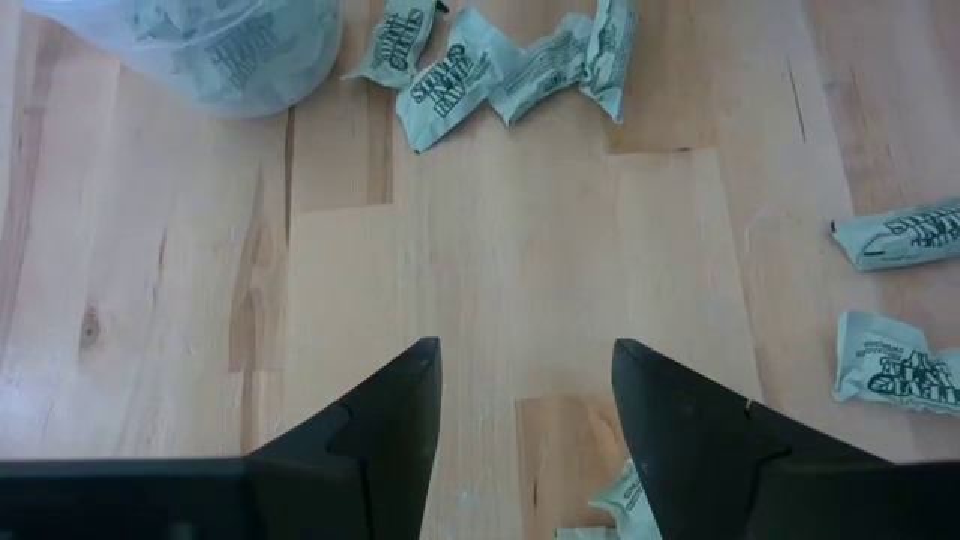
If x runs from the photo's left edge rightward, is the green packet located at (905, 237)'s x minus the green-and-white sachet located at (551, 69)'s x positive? yes
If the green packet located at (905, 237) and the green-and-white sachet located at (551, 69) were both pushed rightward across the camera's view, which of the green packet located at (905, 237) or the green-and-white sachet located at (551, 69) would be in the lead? the green packet
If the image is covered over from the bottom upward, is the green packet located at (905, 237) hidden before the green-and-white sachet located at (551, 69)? yes
